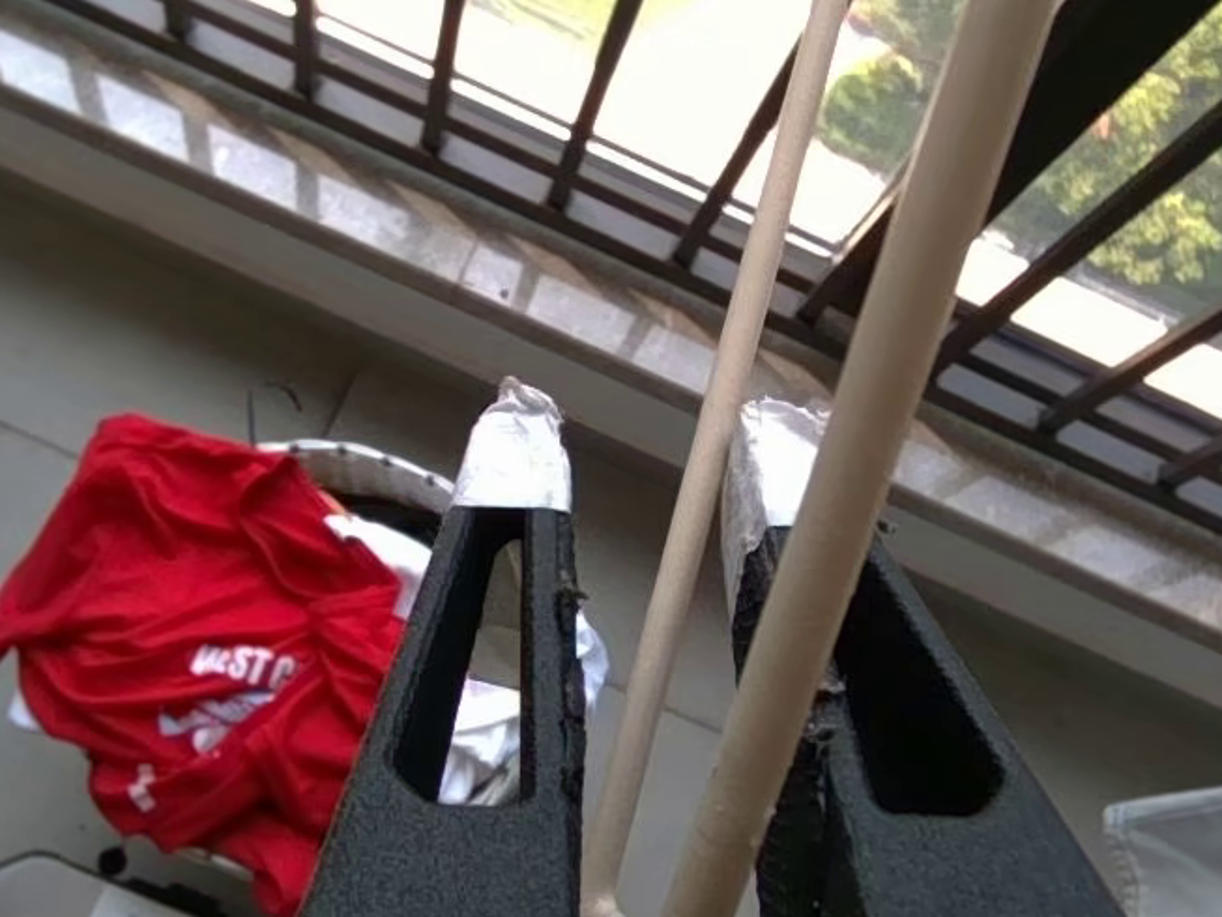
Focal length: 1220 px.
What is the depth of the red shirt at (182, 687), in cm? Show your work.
Physical size ≈ 30.9 cm
Edges: (111, 818), (302, 469)
Apparent size = √((302 − 111)² + (818 − 469)²) = 398 px
Depth = focal length × physical size / apparent size = 1220 × 30.9 / 398 = 94.7 cm
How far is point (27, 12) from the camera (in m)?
1.18
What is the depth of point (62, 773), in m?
1.25
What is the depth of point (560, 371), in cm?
124.6
